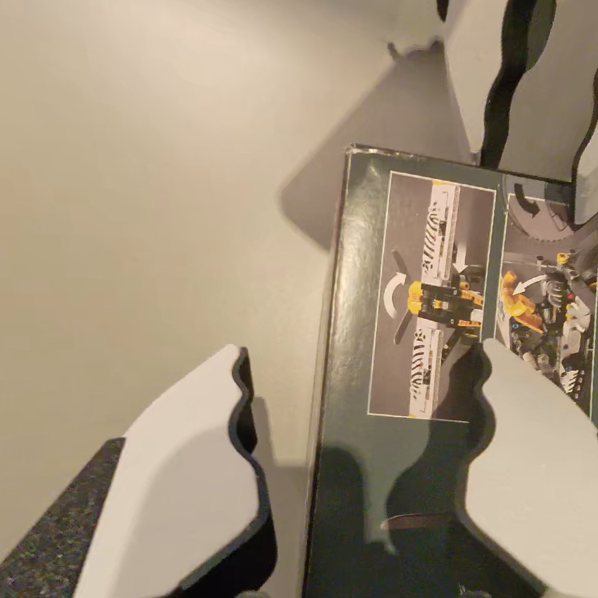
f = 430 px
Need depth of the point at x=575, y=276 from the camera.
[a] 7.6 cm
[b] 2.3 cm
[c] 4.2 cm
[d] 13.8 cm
d
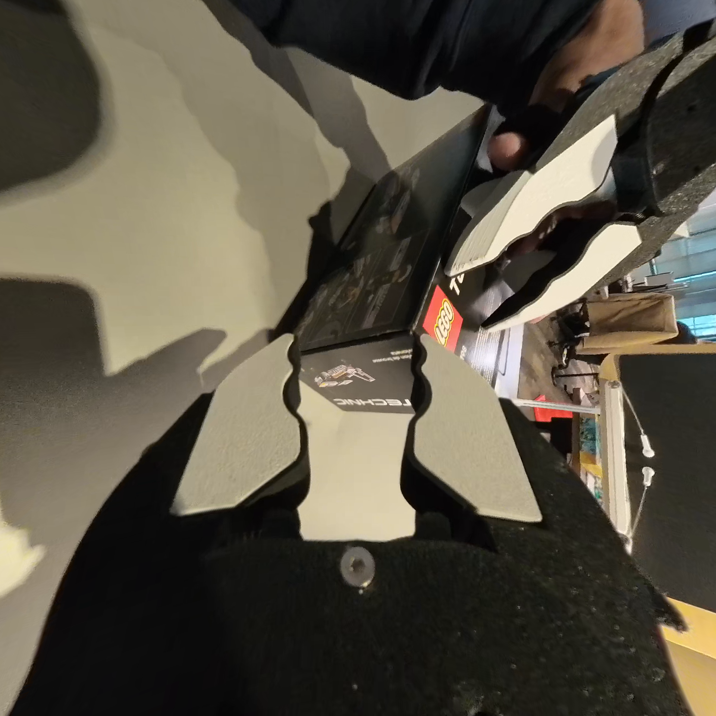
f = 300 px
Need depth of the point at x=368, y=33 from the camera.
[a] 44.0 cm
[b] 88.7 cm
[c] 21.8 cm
c
